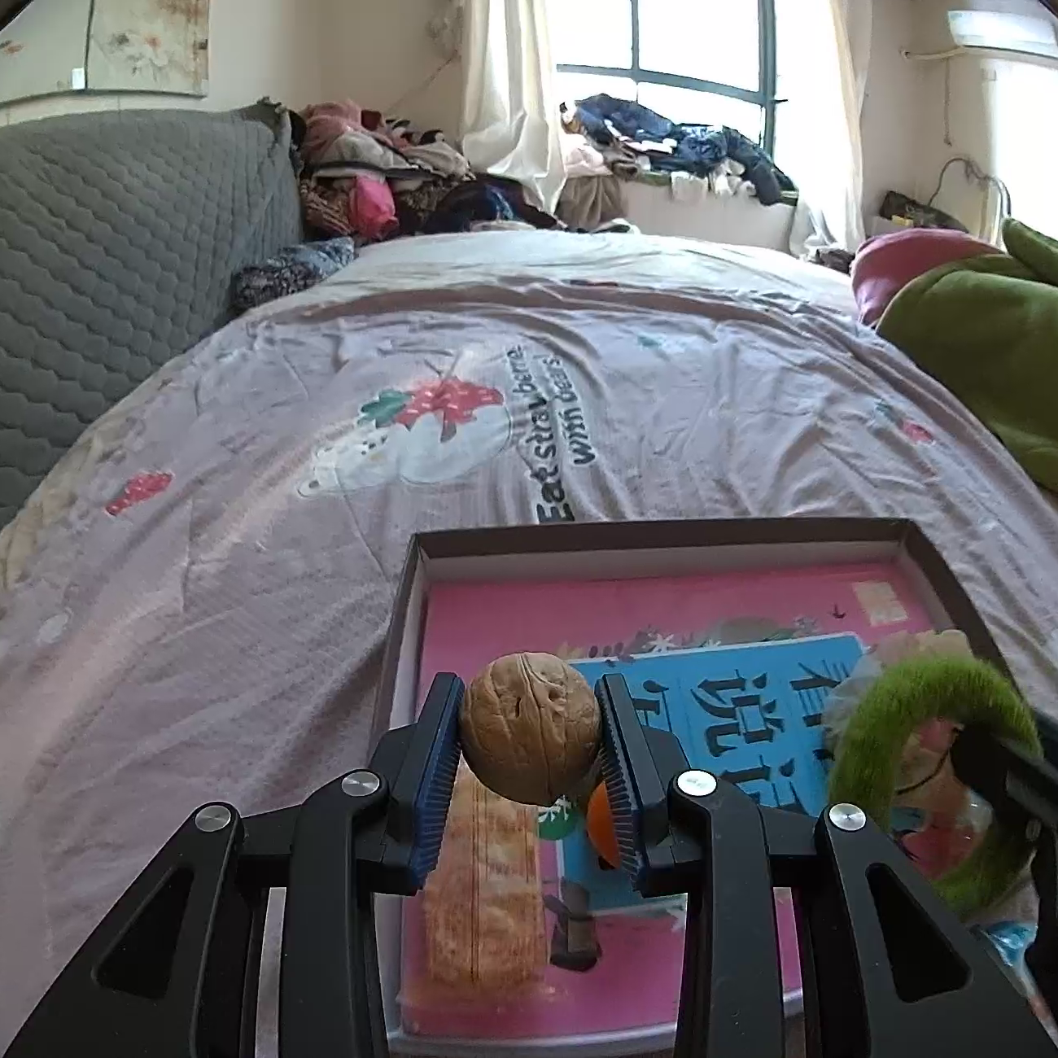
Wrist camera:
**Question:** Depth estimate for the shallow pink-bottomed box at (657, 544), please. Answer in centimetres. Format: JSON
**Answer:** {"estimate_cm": 25.7}

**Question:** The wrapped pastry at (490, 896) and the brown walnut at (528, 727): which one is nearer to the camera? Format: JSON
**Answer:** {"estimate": "brown walnut"}

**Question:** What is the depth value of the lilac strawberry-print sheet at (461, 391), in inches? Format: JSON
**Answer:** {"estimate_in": 16.1}

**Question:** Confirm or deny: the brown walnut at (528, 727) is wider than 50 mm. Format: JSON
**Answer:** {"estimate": false}

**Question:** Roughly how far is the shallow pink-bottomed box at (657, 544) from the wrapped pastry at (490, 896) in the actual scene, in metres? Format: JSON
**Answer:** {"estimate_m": 0.186}

